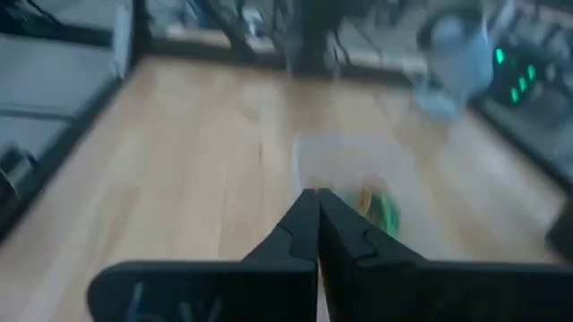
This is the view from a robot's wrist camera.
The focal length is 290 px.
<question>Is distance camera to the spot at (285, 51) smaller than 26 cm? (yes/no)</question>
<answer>No.</answer>
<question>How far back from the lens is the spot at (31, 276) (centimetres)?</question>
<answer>23.0 cm.</answer>
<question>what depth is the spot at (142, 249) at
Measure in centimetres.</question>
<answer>26.4 cm.</answer>
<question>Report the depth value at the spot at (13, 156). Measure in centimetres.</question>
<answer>31.4 cm.</answer>
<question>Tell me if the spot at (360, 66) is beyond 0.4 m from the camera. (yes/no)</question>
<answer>Yes.</answer>
